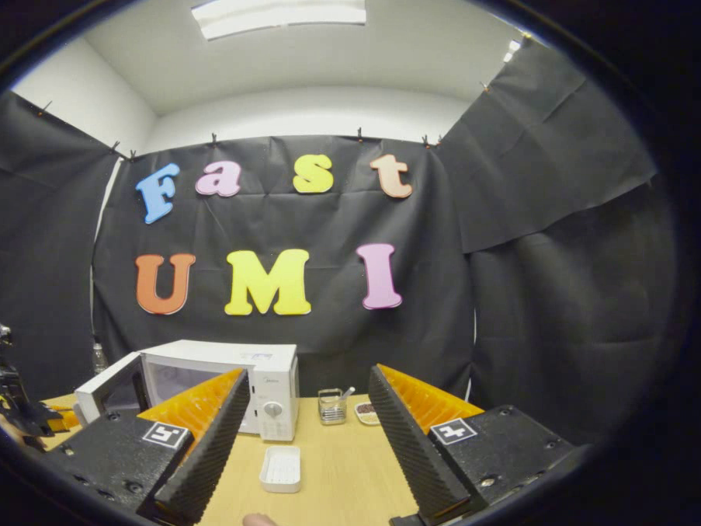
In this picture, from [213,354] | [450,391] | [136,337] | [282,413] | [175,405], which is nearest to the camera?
[175,405]

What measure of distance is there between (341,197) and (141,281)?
1.019 metres

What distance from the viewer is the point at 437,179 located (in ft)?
4.032

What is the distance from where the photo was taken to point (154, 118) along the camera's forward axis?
1444 mm

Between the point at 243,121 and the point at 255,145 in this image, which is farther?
the point at 243,121

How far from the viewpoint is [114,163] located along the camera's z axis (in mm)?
821

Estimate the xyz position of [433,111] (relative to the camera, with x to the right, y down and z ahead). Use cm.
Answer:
(82.1, -149.2, 173.1)

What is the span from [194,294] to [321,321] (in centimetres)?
56.4

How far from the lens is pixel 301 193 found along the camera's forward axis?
3.634ft

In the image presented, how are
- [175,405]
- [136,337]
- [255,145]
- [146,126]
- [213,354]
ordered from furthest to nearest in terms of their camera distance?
[146,126] → [255,145] → [136,337] → [213,354] → [175,405]

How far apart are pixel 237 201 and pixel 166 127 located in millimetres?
1507

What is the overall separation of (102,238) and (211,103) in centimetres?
173.4

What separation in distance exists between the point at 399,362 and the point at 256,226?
0.924 metres

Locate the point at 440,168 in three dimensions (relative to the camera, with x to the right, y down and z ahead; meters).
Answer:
(0.527, -0.586, 1.245)

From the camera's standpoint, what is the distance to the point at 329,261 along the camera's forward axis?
1.052 m

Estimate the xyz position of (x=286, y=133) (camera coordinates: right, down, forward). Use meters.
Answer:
(-0.326, -0.864, 1.237)

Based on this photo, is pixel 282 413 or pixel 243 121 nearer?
pixel 282 413

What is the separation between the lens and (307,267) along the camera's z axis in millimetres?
1037

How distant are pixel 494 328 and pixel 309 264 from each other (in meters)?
0.856

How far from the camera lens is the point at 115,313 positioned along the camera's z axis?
0.685m

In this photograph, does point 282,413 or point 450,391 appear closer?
point 282,413

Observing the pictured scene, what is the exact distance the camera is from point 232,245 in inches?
39.45

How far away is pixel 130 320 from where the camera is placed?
721 mm
